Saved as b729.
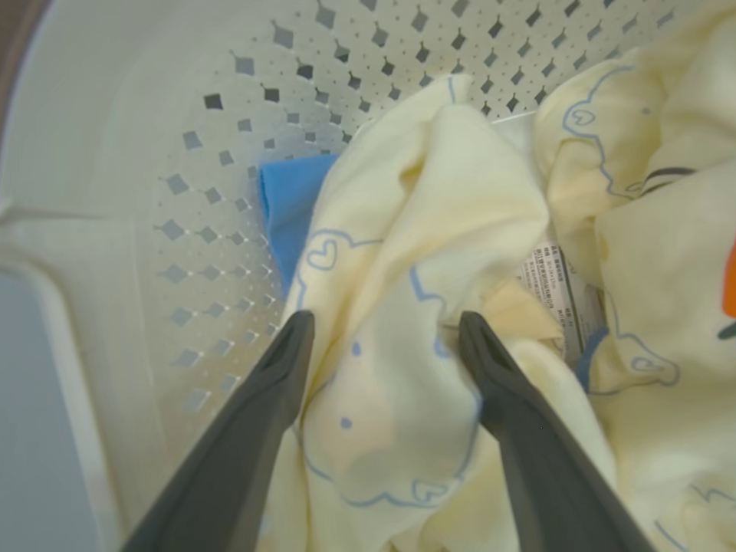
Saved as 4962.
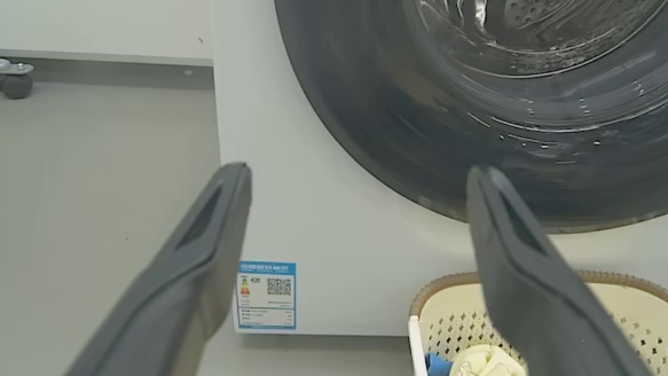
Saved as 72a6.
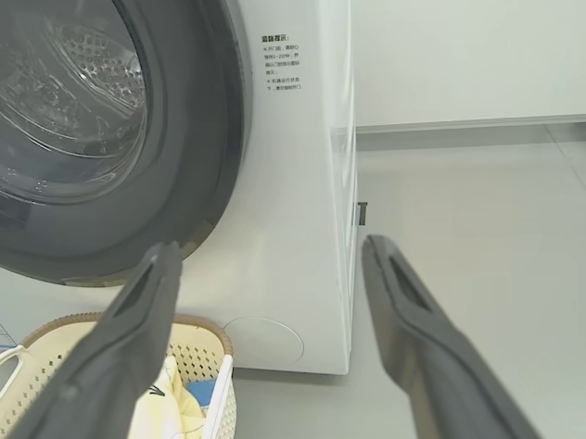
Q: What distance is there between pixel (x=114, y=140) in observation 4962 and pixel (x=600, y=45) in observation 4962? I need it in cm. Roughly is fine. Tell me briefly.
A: I'd say 81 centimetres.
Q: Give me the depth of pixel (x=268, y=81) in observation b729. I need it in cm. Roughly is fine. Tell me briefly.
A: Looks like 11 centimetres.
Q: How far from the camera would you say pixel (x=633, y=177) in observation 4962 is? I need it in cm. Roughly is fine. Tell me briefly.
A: Looks like 48 centimetres.
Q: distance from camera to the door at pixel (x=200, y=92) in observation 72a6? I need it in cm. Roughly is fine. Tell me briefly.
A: About 35 centimetres.
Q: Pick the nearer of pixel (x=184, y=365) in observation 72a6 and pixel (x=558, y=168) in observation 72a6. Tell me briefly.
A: I'd say pixel (x=184, y=365) in observation 72a6.
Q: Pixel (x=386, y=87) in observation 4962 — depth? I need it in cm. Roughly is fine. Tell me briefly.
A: It's roughly 44 centimetres from the lens.
